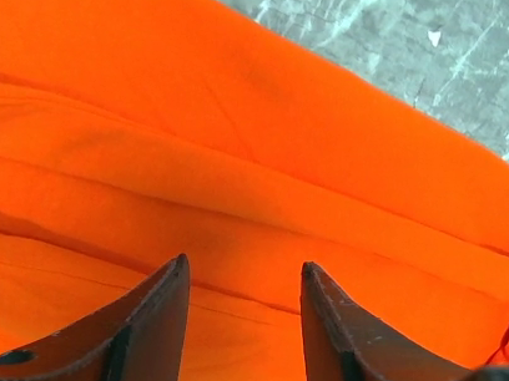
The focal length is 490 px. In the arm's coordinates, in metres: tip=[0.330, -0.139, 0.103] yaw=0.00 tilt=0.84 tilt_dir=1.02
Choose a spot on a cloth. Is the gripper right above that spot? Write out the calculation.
Cloth: at (81, 122)
Where the gripper would land: (156, 219)
Error right in the picture ≈ -0.031 m
Error up in the picture ≈ 0.044 m
Picture right, in the arm's axes = (cos(yaw), sin(yaw)) = (cos(0.00), sin(0.00)) = (1.000, 0.000)
Picture up, in the arm's axes = (-sin(yaw), cos(yaw)) = (0.000, 1.000)
Move = error right × picture right + error up × picture up = -0.031 × (1.000, 0.000) + 0.044 × (0.000, 1.000) = (-0.031, 0.044) m
Goal = tip + move = (0.330, -0.139) + (-0.031, 0.044) = (0.299, -0.095) m
Length of the move = √((-0.031)² + 0.044²) = 0.054 m
Lined up (within 0.02 m)? 0.054 ≥ 0.02, so no
